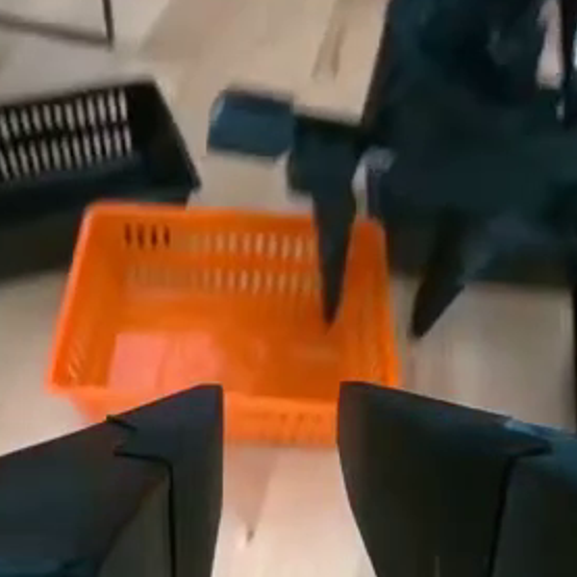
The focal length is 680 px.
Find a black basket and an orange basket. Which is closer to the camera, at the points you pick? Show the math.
Black basket: at (9, 163), depth ≈ 42.6 cm
Orange basket: at (194, 294), depth ≈ 37.9 cm
Depths: 37.9 < 42.6
Closer: orange basket
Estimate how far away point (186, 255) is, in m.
0.36
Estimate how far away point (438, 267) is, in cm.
31.3
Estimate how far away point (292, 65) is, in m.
0.54
